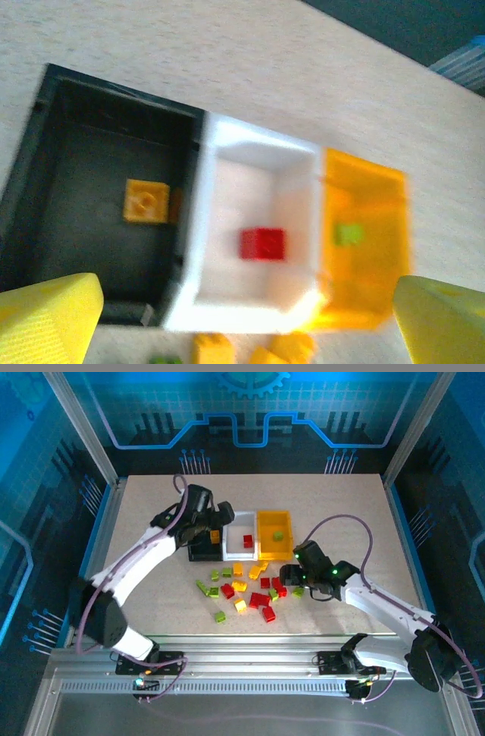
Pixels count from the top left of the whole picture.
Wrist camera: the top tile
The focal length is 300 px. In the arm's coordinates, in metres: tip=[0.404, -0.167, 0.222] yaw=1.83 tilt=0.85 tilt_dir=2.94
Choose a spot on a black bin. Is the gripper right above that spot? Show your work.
Black bin: pixel (45, 152)
Where the gripper would land: (147, 269)
Gap right in the picture: about -0.087 m
Gap up in the picture: about 0.084 m
Picture right, in the arm's axes = (cos(yaw), sin(yaw)) = (cos(1.83), sin(1.83)) = (-0.256, 0.967)
Picture up, in the arm's axes = (-sin(yaw), cos(yaw)) = (-0.967, -0.256)
Move = gap right * picture right + gap up * picture up = -0.087 * (-0.256, 0.967) + 0.084 * (-0.967, -0.256) = (-0.059, -0.106) m
New position = tip + move = (0.404, -0.167) + (-0.059, -0.106) = (0.345, -0.273) m
Length of the move = sqrt((-0.059)^2 + (-0.106)^2) = 0.121 m
Lined up (within 0.02 m)? 0.121 >= 0.02, so no
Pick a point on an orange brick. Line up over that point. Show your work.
Orange brick: pixel (146, 201)
Where the gripper would land: (147, 269)
Gap right in the picture: about -0.011 m
Gap up in the picture: about 0.057 m
Picture right, in the arm's axes = (cos(yaw), sin(yaw)) = (cos(1.83), sin(1.83)) = (-0.256, 0.967)
Picture up, in the arm's axes = (-sin(yaw), cos(yaw)) = (-0.967, -0.256)
Move = gap right * picture right + gap up * picture up = -0.011 * (-0.256, 0.967) + 0.057 * (-0.967, -0.256) = (-0.052, -0.025) m
New position = tip + move = (0.404, -0.167) + (-0.052, -0.025) = (0.352, -0.192) m
Length of the move = sqrt((-0.052)^2 + (-0.025)^2) = 0.058 m
Already lined up (within 0.02 m)? 0.058 >= 0.02, so no
